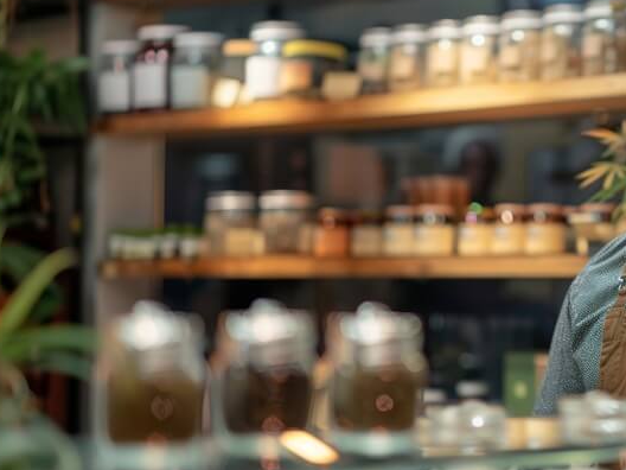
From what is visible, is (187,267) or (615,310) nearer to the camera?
(615,310)

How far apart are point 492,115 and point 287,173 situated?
2.86 ft

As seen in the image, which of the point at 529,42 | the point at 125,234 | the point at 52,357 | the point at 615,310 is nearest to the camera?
the point at 52,357

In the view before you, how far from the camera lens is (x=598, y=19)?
391 cm

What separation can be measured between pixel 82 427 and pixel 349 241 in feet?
3.69

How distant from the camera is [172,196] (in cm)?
529

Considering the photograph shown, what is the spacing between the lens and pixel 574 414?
1.53 meters

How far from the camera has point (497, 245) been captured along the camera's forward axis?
4.21 metres

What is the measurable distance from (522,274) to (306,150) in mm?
1152

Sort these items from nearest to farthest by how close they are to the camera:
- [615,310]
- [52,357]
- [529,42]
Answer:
[52,357] < [615,310] < [529,42]

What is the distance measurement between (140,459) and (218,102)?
3526 millimetres

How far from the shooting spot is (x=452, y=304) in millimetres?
4672

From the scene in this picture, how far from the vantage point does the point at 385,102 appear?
439cm

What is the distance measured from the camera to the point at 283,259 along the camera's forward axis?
15.2 feet

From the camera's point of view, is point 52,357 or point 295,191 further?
point 295,191

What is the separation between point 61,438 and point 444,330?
354cm

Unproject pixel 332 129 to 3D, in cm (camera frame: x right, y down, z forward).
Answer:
(6, -34, 496)

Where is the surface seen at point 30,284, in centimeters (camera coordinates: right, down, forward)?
(-21, 4, 118)

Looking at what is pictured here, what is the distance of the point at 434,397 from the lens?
392 cm

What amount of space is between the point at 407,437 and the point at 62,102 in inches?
143

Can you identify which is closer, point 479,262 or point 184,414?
point 184,414

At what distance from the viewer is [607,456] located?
1.51m

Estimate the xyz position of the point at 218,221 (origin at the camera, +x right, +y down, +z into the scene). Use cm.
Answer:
(-29, -4, 483)
